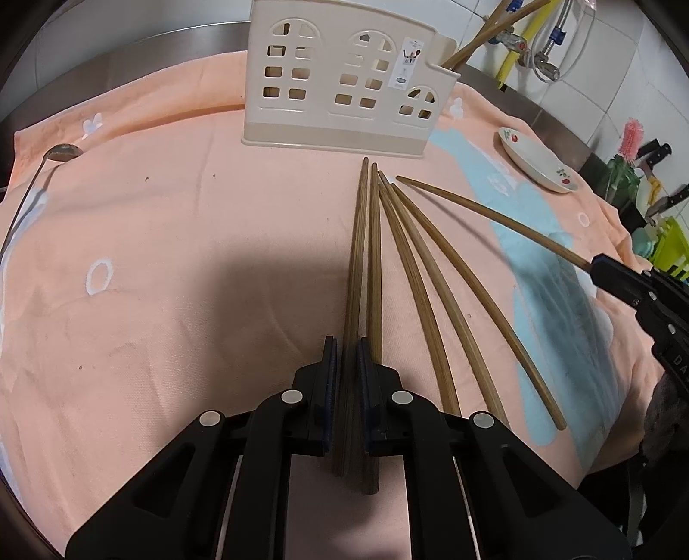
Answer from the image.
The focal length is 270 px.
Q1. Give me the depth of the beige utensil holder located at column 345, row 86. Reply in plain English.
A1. About 17.8 centimeters.

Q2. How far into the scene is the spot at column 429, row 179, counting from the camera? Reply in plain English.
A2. Roughly 24.0 centimeters from the viewpoint.

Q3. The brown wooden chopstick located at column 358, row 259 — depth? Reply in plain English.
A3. That's 16.2 centimeters.

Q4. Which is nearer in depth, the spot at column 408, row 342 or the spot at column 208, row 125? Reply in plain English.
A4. The spot at column 408, row 342 is closer to the camera.

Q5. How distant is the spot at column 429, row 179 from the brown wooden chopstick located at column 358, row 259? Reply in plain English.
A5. It comes to 13.8 centimeters.

